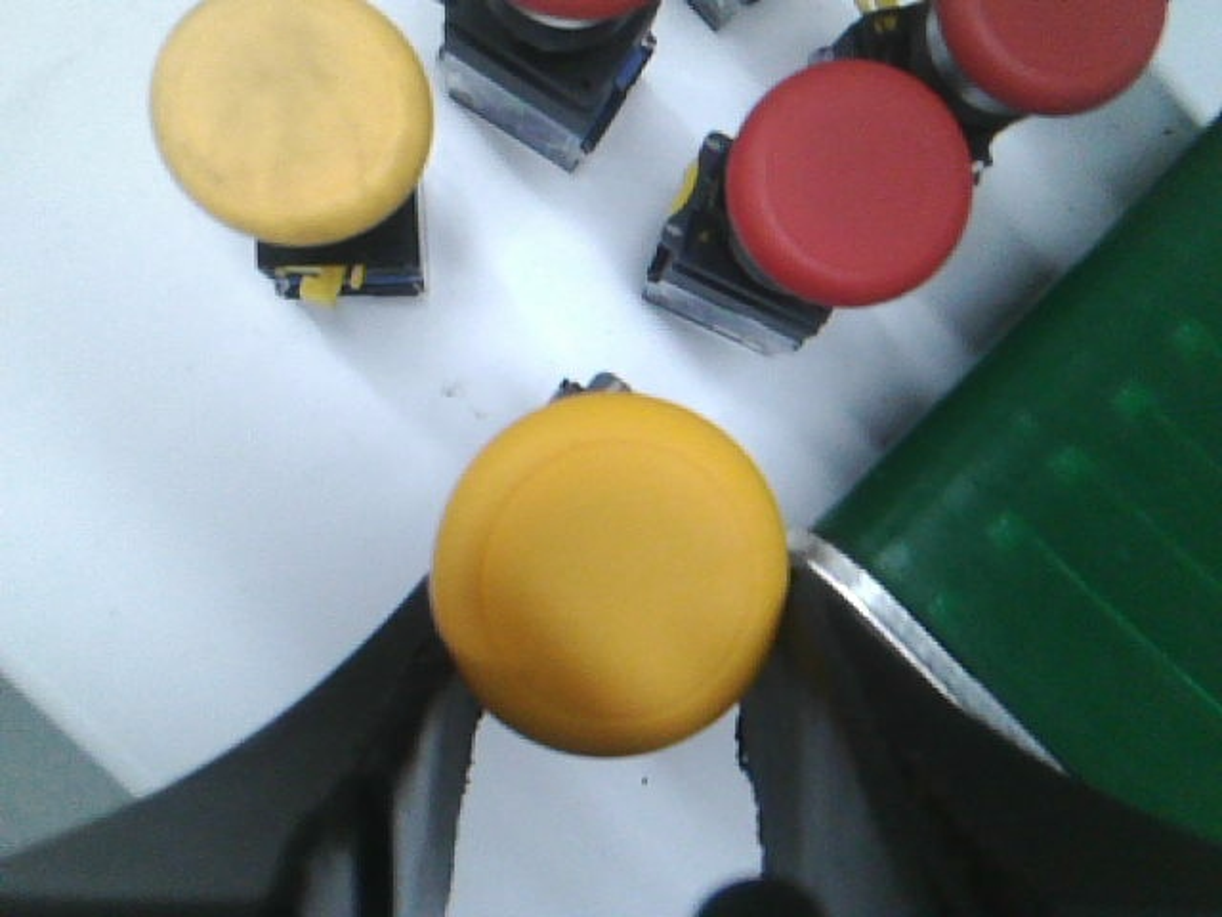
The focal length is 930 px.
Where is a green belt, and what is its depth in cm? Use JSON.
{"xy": [1070, 593], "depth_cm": 15.1}
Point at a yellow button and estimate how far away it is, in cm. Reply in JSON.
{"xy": [608, 570], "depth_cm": 10.0}
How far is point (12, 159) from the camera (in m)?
0.20
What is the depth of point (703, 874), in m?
0.21
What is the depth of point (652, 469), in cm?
10.2
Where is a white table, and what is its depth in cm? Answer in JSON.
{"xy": [172, 497], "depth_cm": 20.0}
